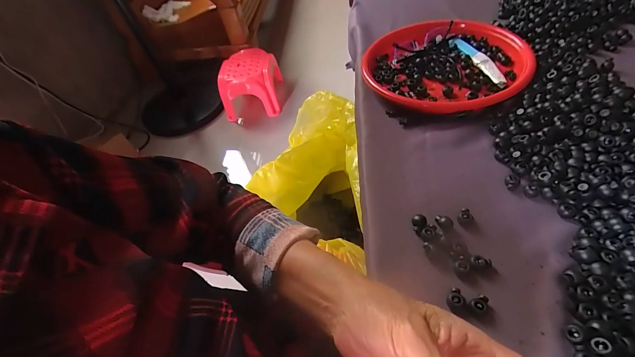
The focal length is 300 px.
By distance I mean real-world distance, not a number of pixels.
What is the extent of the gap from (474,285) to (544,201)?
137 mm

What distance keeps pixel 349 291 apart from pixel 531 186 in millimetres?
261

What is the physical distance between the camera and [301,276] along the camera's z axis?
0.837 feet

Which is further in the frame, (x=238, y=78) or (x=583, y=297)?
(x=238, y=78)

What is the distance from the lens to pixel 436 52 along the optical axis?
0.533 metres

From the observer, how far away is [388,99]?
1.490ft

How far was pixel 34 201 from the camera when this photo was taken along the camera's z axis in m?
0.161

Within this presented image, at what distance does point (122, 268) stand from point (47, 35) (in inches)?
50.01

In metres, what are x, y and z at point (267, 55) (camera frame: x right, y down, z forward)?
(-0.230, -0.568, 1.371)

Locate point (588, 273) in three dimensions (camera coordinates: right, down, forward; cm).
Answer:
(24.8, 8.7, 27.1)

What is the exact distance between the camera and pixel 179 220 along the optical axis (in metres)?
0.257

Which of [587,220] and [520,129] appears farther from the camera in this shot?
[520,129]

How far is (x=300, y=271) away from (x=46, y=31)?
1303 mm

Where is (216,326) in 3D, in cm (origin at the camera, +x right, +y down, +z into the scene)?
(-7.1, 10.4, 20.8)

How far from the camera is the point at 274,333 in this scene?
0.986 ft

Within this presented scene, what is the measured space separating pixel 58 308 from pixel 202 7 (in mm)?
1650

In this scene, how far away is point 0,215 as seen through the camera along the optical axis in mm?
148

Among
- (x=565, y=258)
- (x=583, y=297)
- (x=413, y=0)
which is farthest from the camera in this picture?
(x=413, y=0)

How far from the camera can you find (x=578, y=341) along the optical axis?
0.237 meters

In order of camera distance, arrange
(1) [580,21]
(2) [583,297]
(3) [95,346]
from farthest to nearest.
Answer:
(1) [580,21] → (2) [583,297] → (3) [95,346]

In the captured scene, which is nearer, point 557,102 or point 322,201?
point 557,102

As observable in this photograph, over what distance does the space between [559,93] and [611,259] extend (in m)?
0.227

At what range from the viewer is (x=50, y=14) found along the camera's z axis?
3.191 ft
